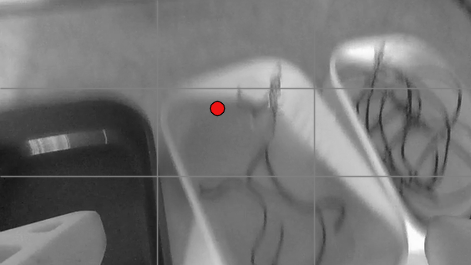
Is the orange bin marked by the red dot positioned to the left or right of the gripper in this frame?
Left
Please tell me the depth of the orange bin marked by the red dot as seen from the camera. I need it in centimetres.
37.4 cm
